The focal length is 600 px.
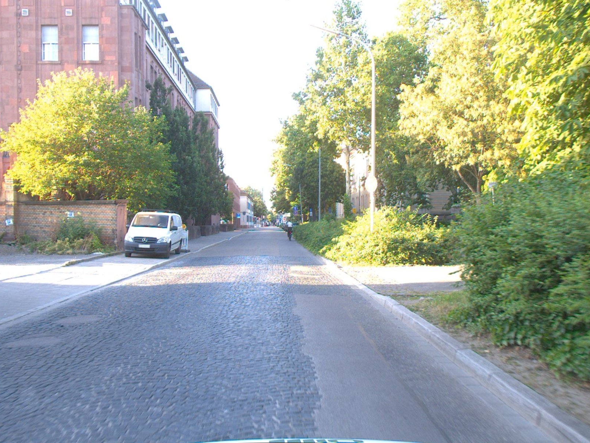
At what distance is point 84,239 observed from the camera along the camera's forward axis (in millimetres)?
26272

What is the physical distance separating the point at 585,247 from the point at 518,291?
1261mm

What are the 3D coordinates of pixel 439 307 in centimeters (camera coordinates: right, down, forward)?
(239, 136, 991)

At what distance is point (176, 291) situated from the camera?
1250cm

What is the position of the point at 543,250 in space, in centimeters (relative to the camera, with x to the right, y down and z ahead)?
(267, 30, 643)

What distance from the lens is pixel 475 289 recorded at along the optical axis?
332 inches

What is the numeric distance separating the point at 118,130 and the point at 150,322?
19.6 metres

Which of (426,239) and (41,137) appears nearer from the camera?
(426,239)

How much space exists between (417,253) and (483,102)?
9.50 metres

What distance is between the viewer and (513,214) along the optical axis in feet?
23.9

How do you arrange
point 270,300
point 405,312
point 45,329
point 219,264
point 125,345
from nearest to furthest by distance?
point 125,345 < point 45,329 < point 405,312 < point 270,300 < point 219,264

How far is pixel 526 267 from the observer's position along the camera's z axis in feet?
21.7

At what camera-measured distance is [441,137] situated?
90.7 feet

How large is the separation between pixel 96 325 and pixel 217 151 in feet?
203

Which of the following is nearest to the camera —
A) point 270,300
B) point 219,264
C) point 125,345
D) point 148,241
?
point 125,345

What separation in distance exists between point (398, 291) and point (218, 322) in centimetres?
530

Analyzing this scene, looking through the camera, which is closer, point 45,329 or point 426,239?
point 45,329

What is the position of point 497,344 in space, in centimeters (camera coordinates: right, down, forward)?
(239, 138, 705)

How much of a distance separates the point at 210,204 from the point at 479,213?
2265 inches

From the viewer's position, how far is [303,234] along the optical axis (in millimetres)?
44369

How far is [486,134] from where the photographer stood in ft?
93.5

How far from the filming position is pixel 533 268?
21.1ft
